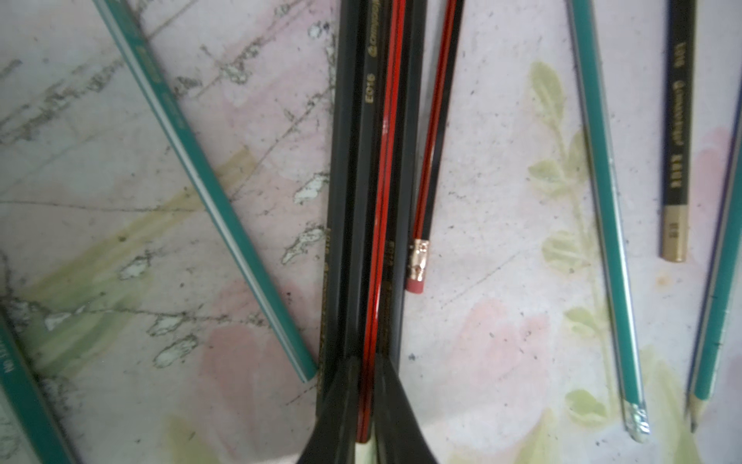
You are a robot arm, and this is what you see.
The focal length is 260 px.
Input: Exercise: find the lateral displacement from the fingertips to the red-striped pencil located at (385,160). In inches, please.
Output: 0.3 inches to the right
Input: Suppose you drive the end effector forward by 2 inches. Would you still come up short of the red-striped pencil located at (385,160)?
Output: no
Input: In the wrist-mounted camera's frame, is an up or a down shift needed to point at the red-striped pencil located at (385,160)?
Output: up
